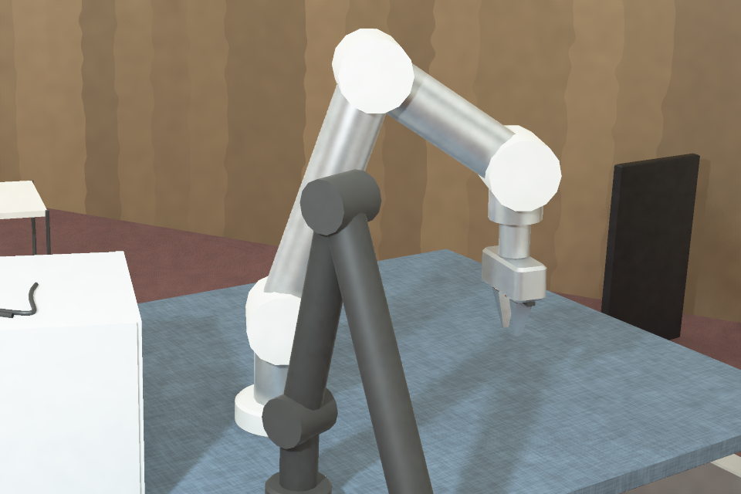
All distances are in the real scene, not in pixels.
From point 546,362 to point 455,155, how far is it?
1.592 feet

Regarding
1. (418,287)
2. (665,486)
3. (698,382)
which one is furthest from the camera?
(665,486)

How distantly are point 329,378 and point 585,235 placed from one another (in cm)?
277.9

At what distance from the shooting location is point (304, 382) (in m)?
1.440

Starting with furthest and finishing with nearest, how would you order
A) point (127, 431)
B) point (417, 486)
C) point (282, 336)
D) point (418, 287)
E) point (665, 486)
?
point (665, 486) > point (418, 287) > point (282, 336) > point (127, 431) > point (417, 486)

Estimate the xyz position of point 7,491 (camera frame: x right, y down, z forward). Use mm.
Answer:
(-406, 273, 1422)

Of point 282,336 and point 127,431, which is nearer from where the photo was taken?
point 127,431

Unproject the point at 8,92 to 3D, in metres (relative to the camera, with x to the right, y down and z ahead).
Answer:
(-1.548, -0.662, 5.439)

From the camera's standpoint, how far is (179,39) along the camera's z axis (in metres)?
5.030

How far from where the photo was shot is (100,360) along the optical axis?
1406 millimetres

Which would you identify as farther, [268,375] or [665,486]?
[665,486]

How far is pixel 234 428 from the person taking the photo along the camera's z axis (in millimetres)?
1728

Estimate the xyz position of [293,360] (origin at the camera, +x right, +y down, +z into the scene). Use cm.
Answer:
(-8.7, 12.9, 144.0)

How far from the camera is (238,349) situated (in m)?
2.007

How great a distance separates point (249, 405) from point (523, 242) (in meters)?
0.429

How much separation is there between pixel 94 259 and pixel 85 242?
138.09 inches

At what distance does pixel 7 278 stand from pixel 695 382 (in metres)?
1.032

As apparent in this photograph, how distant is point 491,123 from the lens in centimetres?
164.7

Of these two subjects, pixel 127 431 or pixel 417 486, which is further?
pixel 127 431

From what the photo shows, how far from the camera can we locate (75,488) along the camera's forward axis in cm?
144.2

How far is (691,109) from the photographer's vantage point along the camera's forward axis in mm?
4282

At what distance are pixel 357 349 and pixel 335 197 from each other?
0.162 meters

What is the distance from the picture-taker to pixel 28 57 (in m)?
5.350
